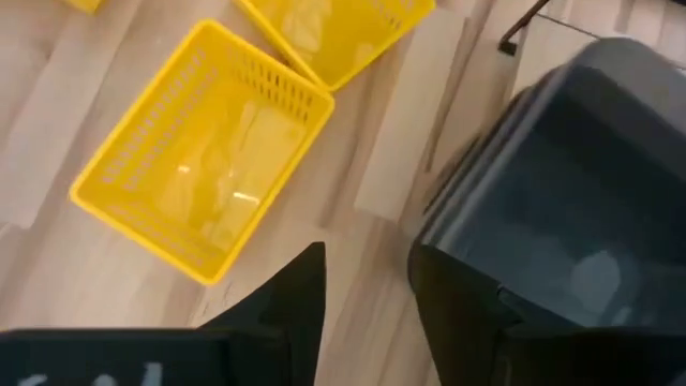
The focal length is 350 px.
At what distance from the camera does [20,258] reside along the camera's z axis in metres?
0.264

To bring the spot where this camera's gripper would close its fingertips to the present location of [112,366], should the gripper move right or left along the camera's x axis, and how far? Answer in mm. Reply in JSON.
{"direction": "left", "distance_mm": 34}

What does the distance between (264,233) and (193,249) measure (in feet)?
0.188

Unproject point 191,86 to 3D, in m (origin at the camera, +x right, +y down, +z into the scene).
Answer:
(-0.115, -0.083, 0.265)

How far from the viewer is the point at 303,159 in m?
0.299

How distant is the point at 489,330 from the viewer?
0.062m

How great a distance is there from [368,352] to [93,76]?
1.063 feet

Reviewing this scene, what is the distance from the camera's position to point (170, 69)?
0.235m

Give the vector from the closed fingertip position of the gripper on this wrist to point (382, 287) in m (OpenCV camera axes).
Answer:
(0.025, 0.061, 0.186)

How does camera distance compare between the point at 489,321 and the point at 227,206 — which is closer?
the point at 489,321

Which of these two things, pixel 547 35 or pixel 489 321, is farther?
pixel 547 35

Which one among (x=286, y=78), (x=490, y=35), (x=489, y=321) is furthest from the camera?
(x=490, y=35)

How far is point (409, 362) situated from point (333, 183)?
0.539 feet

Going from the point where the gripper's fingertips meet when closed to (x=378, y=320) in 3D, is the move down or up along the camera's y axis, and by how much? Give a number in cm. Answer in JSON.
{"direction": "down", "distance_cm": 8.7}

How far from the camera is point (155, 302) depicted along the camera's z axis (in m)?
0.271

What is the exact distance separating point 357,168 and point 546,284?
17.4 cm

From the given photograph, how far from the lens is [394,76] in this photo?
31.7cm

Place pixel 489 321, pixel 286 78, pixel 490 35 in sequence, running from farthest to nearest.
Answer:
pixel 490 35 > pixel 286 78 > pixel 489 321

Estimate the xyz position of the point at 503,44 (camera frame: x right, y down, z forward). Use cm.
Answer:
(15.7, -14.5, 33.2)

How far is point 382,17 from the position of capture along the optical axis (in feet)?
1.033

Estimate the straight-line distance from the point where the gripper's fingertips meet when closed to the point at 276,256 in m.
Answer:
0.192

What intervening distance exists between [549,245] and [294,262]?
0.247m

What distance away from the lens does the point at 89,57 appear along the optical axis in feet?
0.944

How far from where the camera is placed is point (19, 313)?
10.19 inches

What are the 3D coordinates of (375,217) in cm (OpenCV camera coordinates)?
(3.0, 2.0, 30.1)

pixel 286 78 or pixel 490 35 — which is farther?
pixel 490 35
